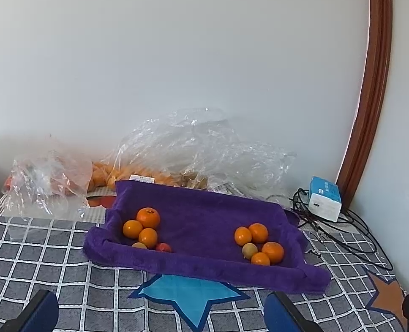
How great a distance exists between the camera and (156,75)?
582 millimetres

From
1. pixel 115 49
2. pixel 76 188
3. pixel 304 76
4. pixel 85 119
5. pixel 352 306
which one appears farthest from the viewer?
pixel 304 76

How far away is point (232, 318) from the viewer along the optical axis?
0.307 m

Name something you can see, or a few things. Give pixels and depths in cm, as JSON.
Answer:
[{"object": "purple towel-lined tray", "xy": [208, 218], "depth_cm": 51.4}, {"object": "pale greenish fruit", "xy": [249, 250], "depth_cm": 41.7}, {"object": "blue tissue pack", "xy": [325, 197], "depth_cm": 61.0}, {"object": "small red fruit", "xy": [163, 248], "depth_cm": 38.4}]

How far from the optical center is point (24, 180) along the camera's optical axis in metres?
0.418

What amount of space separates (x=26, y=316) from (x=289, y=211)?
562 millimetres

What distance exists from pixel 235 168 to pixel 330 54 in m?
0.448

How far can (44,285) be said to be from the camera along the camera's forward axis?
282mm

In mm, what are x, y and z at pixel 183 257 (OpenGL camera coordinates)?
(-28, -131, -354)

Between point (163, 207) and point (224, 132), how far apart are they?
0.807 feet

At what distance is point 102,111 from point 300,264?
534 mm

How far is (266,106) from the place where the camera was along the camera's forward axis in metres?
0.663

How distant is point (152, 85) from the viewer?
0.588 m

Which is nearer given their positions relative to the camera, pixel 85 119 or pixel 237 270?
pixel 237 270

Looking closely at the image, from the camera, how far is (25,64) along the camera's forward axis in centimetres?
49.2

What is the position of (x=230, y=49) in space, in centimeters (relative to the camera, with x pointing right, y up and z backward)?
(7.2, 28.9, -59.1)

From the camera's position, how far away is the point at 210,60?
1.945 ft

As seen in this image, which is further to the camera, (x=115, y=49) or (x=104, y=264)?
(x=115, y=49)
